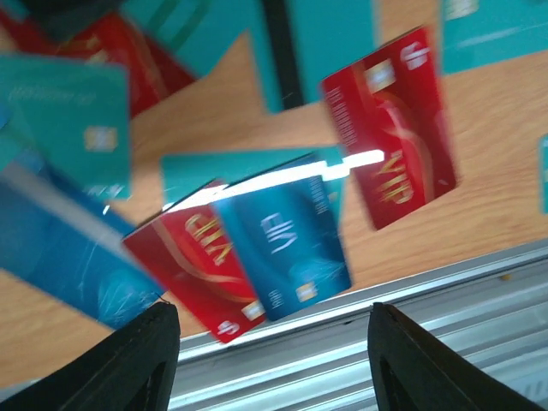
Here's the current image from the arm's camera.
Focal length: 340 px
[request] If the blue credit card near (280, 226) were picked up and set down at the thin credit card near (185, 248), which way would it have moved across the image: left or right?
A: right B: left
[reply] B: left
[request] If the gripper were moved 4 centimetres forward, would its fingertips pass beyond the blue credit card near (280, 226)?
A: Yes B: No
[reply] B: No
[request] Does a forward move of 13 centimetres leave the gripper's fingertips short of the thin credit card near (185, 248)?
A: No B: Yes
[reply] A: No
